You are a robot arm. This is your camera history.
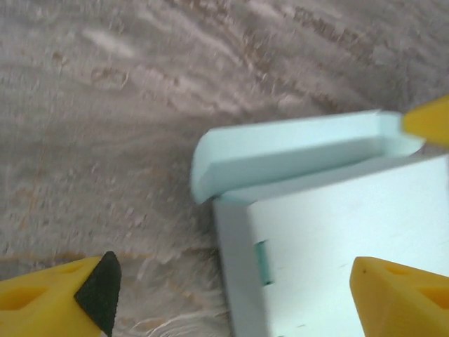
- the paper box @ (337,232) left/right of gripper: right
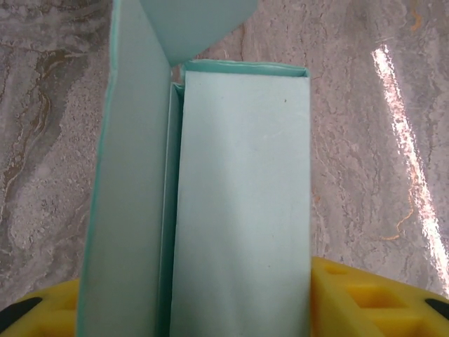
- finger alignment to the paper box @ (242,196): 0.1 in right, 1.2 in up
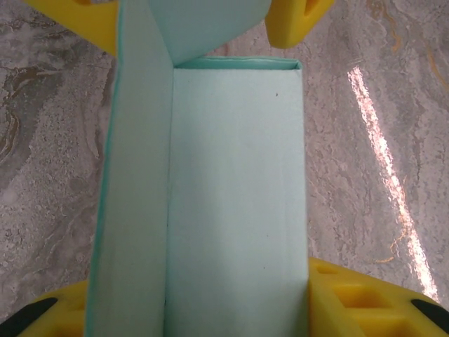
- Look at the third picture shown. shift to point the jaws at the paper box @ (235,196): 0.0 in right, 1.3 in up
